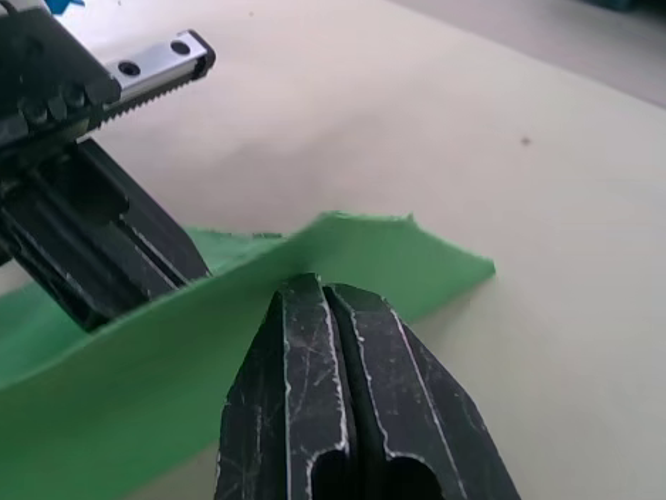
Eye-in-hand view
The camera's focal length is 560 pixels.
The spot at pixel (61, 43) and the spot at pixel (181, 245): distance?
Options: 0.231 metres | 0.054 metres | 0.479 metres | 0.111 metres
0.054 metres
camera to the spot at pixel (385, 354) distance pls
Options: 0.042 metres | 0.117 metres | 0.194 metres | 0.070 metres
0.070 metres
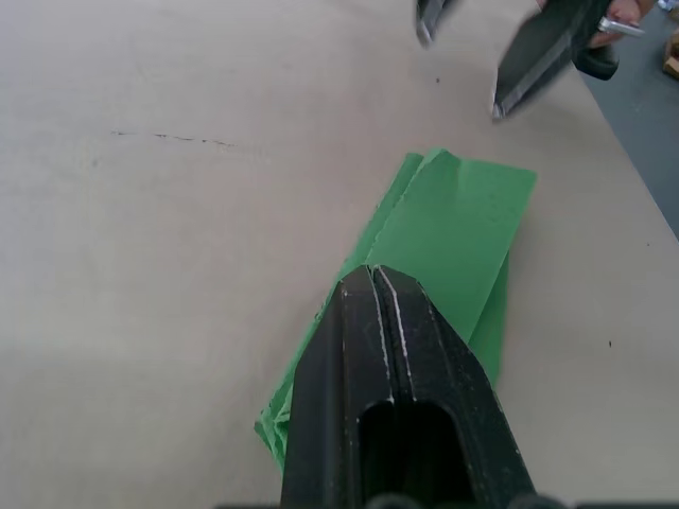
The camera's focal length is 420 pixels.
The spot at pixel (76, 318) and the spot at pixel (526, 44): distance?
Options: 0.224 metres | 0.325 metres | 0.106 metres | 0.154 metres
0.154 metres
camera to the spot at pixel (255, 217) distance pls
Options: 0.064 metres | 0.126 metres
0.126 metres
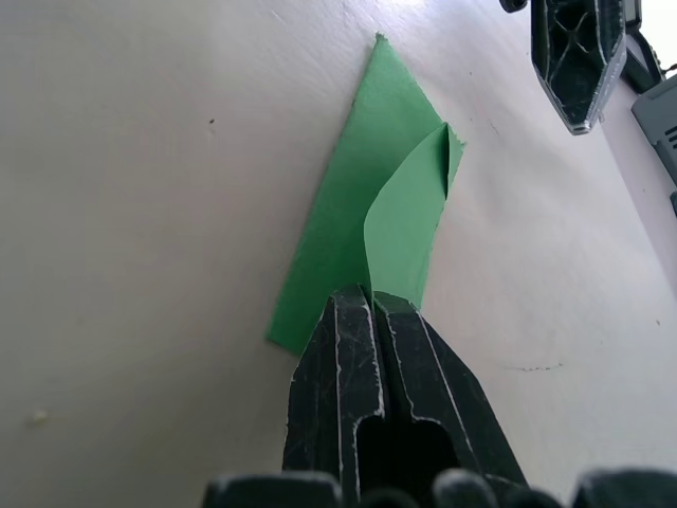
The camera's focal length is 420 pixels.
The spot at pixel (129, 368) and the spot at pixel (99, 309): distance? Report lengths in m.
0.013 metres
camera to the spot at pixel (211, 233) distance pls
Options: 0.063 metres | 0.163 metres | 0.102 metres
0.102 metres
